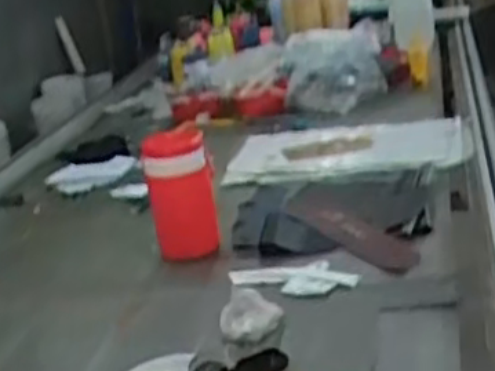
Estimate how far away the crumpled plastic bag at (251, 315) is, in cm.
147.8
